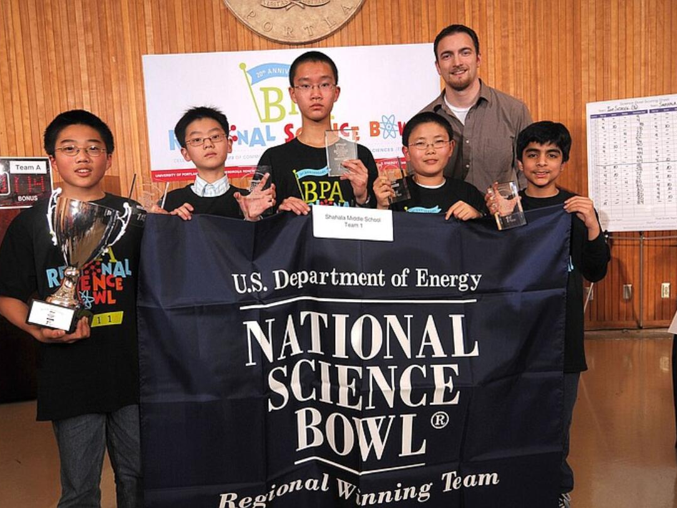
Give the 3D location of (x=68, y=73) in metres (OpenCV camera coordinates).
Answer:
(-2.22, -1.48, 4.52)

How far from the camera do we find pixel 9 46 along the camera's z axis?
442cm

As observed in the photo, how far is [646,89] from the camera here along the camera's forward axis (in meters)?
4.91

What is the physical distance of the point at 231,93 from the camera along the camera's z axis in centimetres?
457

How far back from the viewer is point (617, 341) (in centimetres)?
477

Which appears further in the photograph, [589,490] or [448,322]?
[589,490]

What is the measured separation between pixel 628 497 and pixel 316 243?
1819 mm

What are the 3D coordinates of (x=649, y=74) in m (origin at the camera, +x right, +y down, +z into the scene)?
(2.75, -1.58, 4.90)

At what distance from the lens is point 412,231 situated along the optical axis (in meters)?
1.76

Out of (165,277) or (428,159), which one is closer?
(165,277)

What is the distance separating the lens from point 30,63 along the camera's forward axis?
14.7ft

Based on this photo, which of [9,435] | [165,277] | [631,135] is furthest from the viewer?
[631,135]

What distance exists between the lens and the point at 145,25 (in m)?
4.56

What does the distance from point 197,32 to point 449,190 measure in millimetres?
3370

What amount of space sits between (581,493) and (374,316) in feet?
4.82

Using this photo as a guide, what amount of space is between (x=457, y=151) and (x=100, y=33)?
3340mm

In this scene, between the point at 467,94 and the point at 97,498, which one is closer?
the point at 97,498

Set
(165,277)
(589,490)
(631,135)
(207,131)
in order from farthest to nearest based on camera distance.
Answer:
(631,135) > (589,490) > (207,131) > (165,277)

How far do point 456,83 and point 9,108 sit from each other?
3712mm

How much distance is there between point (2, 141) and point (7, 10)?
40.9 inches

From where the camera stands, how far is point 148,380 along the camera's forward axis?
5.44 ft

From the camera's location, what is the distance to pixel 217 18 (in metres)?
4.63

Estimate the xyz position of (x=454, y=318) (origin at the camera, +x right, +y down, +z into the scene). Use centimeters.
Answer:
(37, 20, 176)
